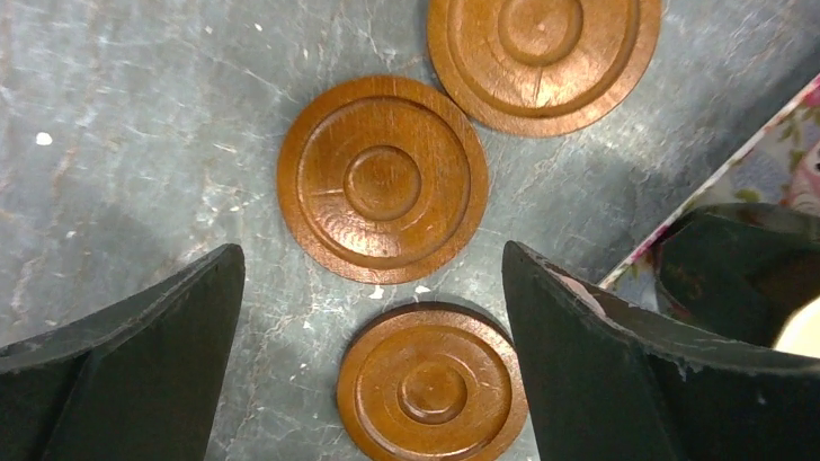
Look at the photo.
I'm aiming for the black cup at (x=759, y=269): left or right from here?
right
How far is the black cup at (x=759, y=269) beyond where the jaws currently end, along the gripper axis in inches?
about 0.3 inches
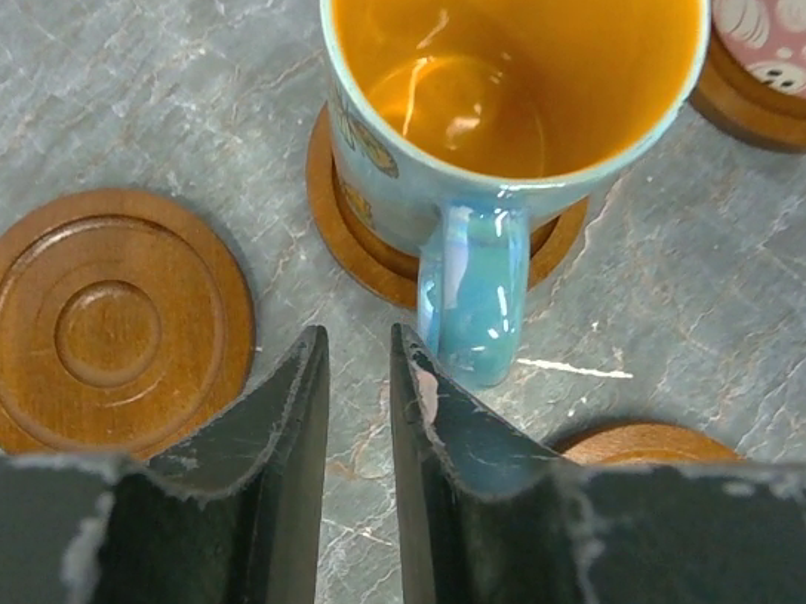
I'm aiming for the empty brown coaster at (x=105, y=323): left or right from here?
left
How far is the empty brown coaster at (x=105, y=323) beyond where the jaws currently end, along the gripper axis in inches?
about 2.2 inches
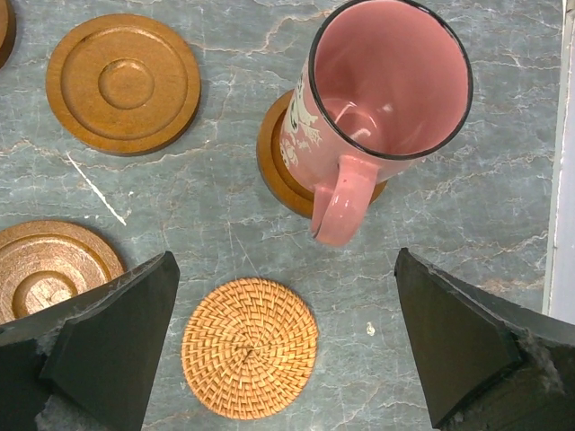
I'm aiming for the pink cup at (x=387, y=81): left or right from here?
right
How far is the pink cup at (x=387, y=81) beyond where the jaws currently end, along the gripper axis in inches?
about 6.1 inches
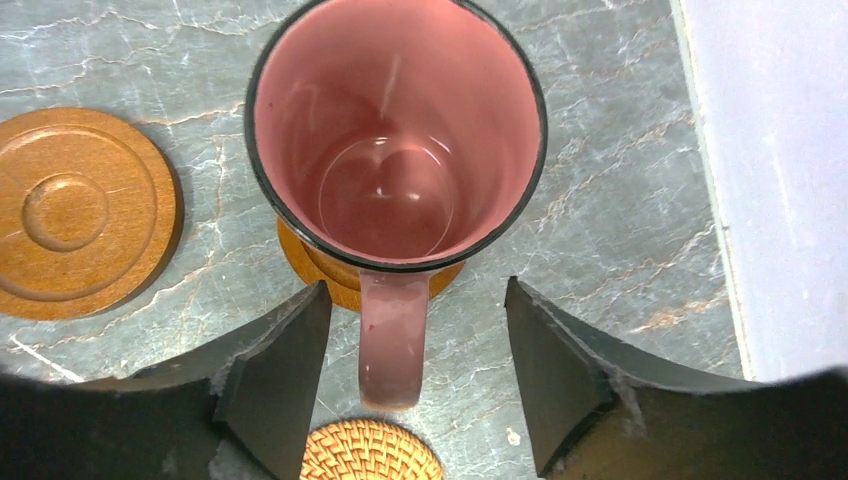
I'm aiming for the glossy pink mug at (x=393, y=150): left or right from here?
left
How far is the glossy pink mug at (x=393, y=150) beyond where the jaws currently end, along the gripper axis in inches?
about 4.1 inches
